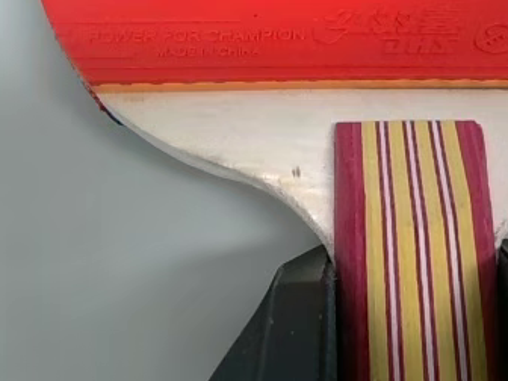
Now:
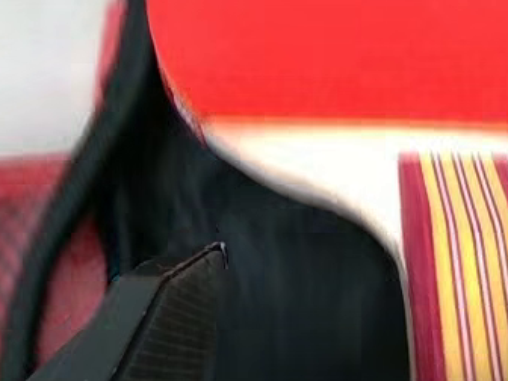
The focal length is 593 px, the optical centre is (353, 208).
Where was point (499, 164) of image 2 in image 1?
moved
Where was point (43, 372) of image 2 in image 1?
on the gripper
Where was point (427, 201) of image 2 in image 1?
moved
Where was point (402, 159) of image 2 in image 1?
moved
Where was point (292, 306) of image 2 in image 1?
out of view
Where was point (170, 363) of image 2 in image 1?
on the gripper
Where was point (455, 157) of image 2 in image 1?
moved
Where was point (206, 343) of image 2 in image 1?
on the gripper
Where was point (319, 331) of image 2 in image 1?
out of view
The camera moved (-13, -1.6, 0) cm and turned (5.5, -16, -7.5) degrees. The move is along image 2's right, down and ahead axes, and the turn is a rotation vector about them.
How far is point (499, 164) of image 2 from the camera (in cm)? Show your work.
Same point in image 1: it moved, so can't triangulate
Depth: about 12.6 cm
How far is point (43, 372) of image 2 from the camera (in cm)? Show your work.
Same point in image 1: it moves with the camera, so can't triangulate
Depth: about 6.3 cm
